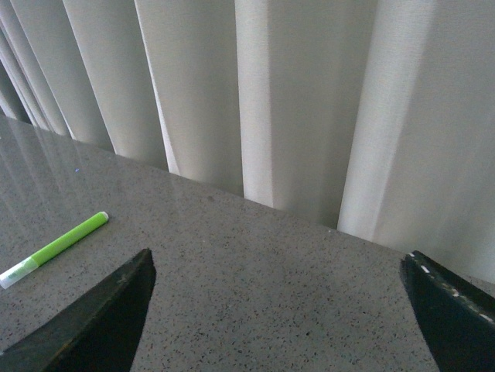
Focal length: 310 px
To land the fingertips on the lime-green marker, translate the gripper 0.267 m left, 0.181 m down and 0.171 m forward.
